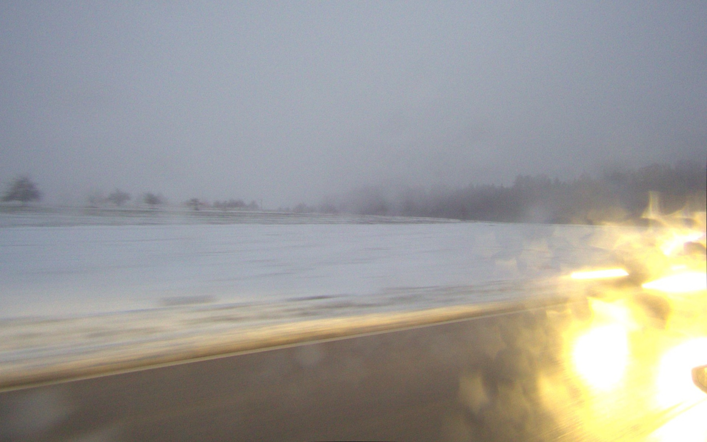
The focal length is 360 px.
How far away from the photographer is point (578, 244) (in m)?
21.6

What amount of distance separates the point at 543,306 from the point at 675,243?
3.04 meters

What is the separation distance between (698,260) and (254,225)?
26040 mm

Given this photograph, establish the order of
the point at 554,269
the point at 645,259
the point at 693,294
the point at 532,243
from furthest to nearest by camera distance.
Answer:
the point at 532,243 → the point at 554,269 → the point at 645,259 → the point at 693,294

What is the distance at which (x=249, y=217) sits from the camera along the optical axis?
40.9m

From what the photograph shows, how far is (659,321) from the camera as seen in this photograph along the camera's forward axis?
7391 millimetres

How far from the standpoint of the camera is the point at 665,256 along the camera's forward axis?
7.55 metres

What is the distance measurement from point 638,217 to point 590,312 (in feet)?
8.94

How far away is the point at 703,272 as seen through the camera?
712cm

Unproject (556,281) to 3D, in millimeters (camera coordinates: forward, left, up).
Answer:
(12250, -6757, -1874)

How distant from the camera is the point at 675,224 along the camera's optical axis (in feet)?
24.0

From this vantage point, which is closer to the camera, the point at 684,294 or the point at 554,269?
the point at 684,294

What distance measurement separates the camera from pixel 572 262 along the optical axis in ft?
50.4

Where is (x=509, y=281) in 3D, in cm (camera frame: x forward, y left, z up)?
(1142, -483, -177)

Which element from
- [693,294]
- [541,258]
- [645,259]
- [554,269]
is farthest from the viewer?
[541,258]

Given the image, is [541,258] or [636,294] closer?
[636,294]

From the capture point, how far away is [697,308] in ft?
23.2

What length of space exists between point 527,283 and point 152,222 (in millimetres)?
25585

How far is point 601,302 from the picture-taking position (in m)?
7.61

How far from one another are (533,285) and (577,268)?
4389 millimetres

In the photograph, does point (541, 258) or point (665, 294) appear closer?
point (665, 294)

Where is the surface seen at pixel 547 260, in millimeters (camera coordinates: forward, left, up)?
(15152, -7974, -1482)

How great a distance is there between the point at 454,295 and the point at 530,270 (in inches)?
205
